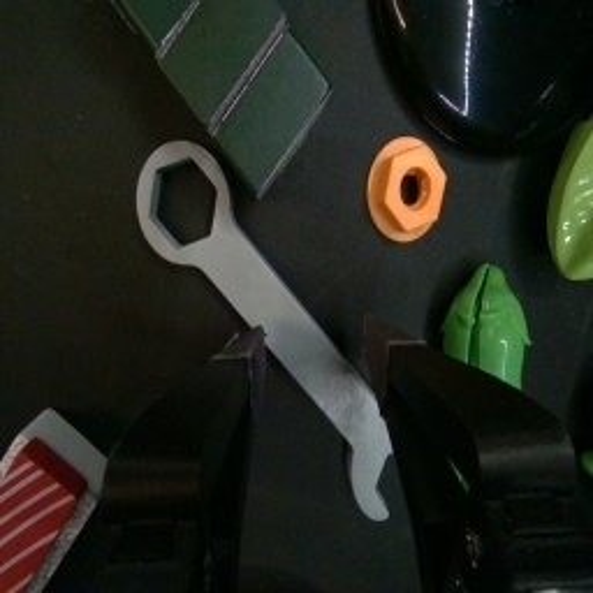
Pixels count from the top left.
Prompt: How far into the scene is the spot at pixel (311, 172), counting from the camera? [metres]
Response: 0.163m

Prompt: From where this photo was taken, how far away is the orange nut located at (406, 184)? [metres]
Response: 0.167m

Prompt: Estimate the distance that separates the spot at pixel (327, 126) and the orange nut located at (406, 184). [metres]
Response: 0.041m

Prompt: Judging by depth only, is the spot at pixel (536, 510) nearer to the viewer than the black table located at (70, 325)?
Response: Yes

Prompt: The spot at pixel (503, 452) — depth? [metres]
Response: 0.072m

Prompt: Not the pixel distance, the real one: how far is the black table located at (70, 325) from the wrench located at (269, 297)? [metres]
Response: 0.088m

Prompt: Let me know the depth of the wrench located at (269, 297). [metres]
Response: 0.161m

